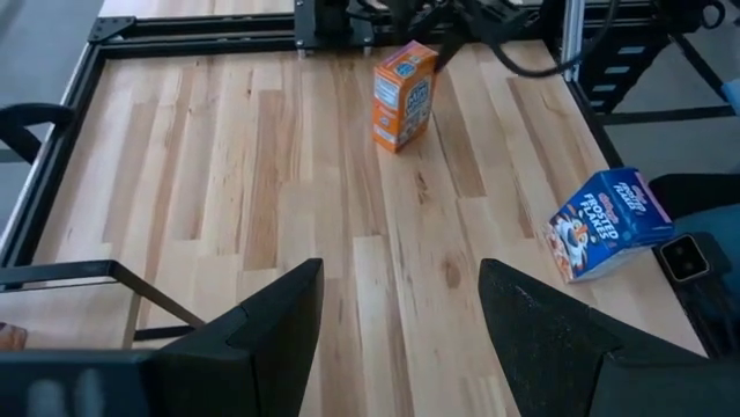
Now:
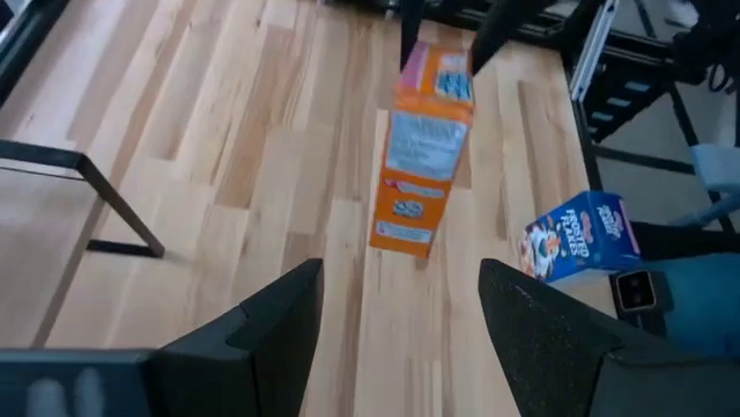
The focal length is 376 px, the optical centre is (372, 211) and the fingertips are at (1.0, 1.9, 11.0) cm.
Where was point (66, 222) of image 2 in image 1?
[111, 322]
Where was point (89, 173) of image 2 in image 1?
[121, 274]
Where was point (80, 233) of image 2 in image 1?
[125, 328]
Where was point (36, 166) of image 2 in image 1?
[74, 280]
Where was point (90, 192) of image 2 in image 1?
[126, 291]
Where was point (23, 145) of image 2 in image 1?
[59, 265]
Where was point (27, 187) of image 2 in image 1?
[71, 300]
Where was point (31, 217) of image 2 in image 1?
[80, 326]
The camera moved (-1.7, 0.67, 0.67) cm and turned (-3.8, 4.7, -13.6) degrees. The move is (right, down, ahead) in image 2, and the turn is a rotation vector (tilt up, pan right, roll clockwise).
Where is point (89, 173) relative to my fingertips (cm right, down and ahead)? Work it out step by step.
Same point in image 1: (121, 274)
Lens distortion: small
Corrected for the turn = (121, 274) rotated by (3.8, -4.7, 13.6) degrees = (70, 184)
Disparity in x = 70 − 89 = -19 px
Pixels from centre = 70 − 372 = -302 px
Depth = (focal length × move right − pixels from centre × move ahead) / disparity = (376 × (-1.7) − (-302) × 0.67) / (-19) = (-639.2 − (-202.34)) / (-19) = -436.86 / (-19) = 23.0 cm
Right of the camera ≈ -17.5 cm
Down from the camera ≈ -2.4 cm
From the fingertips = (right, down, depth) − fingertips = (-17.5, -2.4, 23.0) − (1.0, 1.9, 11.0) = (-18.5, -4.3, 12.0) cm
Between the fingers? no
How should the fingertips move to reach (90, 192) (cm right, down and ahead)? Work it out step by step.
Same point in image 1: (126, 291)
Lens distortion: small
Corrected for the turn = (126, 291) rotated by (3.8, -4.7, 13.6) degrees = (72, 203)
Disparity in x = 72 − 90 = -18 px
Pixels from centre = 72 − 372 = -300 px
Depth = (focal length × move right − pixels from centre × move ahead) / disparity = (376 × (-1.7) − (-300) × 0.67) / (-18) = (-639.2 − (-201)) / (-18) = -438.2 / (-18) = 24.3 cm
Right of the camera ≈ -18.4 cm
Down from the camera ≈ -1.2 cm
From the fingertips = (right, down, depth) − fingertips = (-18.4, -1.2, 24.3) − (1.0, 1.9, 11.0) = (-19.4, -3.1, 13.3) cm
Between the fingers? no
